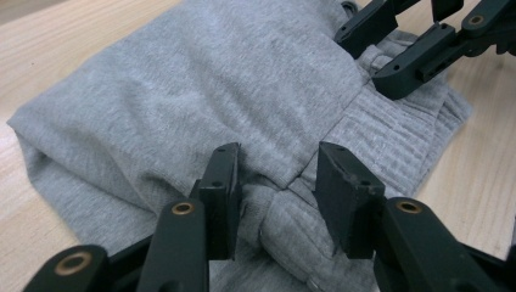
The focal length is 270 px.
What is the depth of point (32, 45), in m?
0.185
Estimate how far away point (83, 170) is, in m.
0.108
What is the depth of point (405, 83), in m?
0.127
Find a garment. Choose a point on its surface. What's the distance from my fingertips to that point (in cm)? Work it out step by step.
Where the fingertips would meet: pixel (280, 163), depth: about 11.4 cm
Garment: pixel (391, 146), depth: about 10.9 cm
Ahead = object depth - fingertip depth = 10.9 - 11.4 = -0.5 cm
Right of the fingertips: about 4.6 cm
Down from the fingertips: about -0.7 cm
Total distance = sqrt(ahead^2 + right^2 + down^2) = sqrt((-0.5)^2 + 4.6^2 + (-0.7)^2) = 4.7 cm
